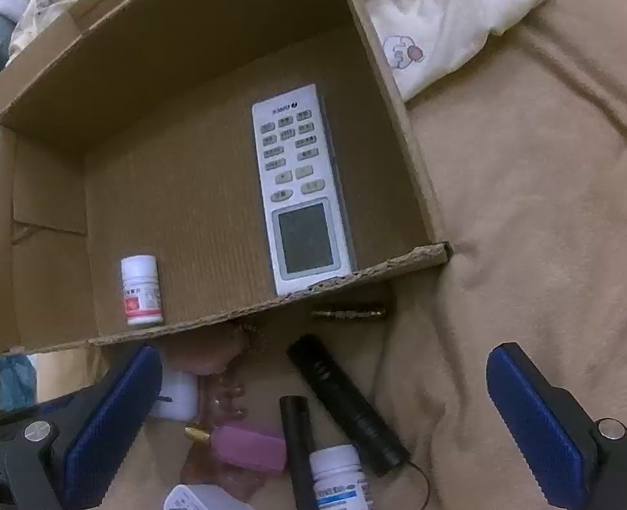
Find a flashlight and give the pixel. Answer: [347, 406]
Depth ordering question: the spot at [90, 374] in front of the spot at [45, 90] relative to the camera? Yes or no? Answer: no
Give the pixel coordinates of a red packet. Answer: not in this picture
